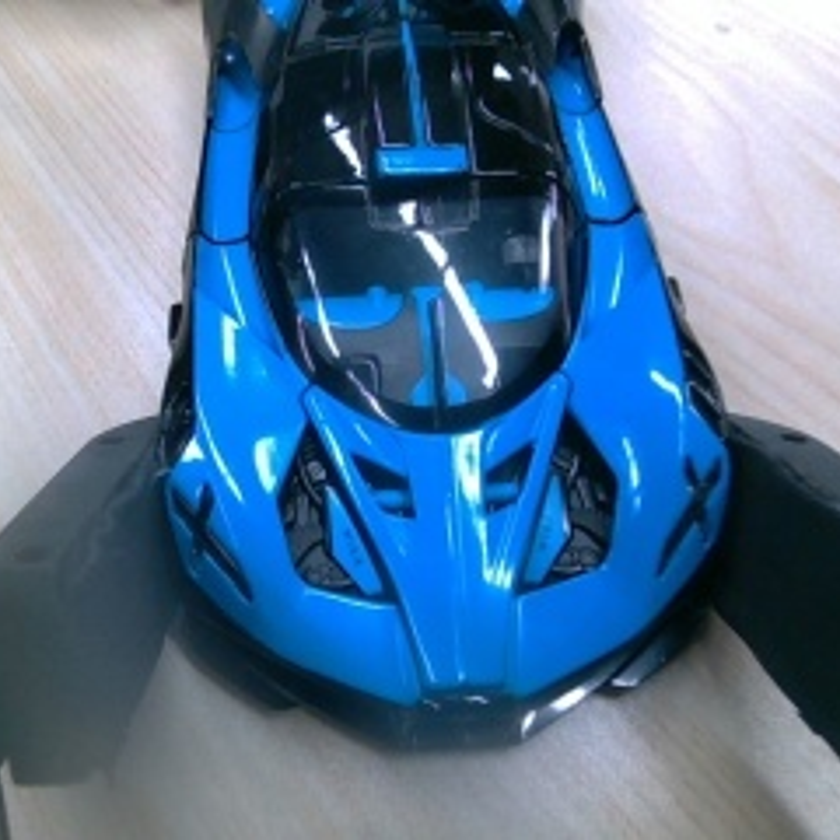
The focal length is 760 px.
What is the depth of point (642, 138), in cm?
14.7
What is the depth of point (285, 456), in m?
0.08
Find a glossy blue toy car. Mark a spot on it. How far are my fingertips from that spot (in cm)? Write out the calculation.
Where the fingertips would meet: pixel (433, 463), depth: about 11.2 cm
Glossy blue toy car: pixel (442, 446), depth: about 7.8 cm
Ahead = object depth - fingertip depth = 7.8 - 11.2 = -3.4 cm
Right of the fingertips: about -0.2 cm
Down from the fingertips: about -0.4 cm
Straight-line distance = sqrt(ahead^2 + right^2 + down^2) = sqrt((-3.4)^2 + (-0.2)^2 + (-0.4)^2) = 3.4 cm
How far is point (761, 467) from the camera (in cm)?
7.6
